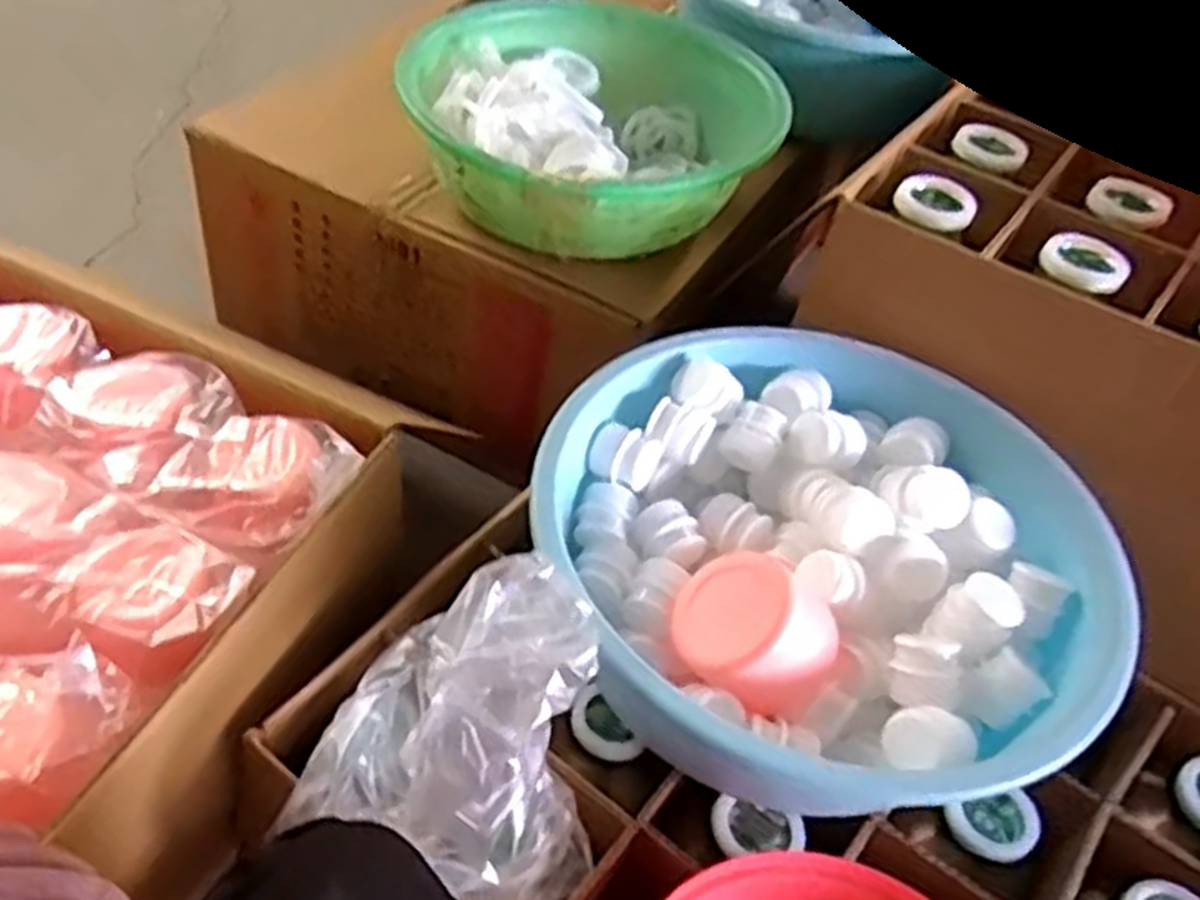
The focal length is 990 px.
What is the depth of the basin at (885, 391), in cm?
68.8
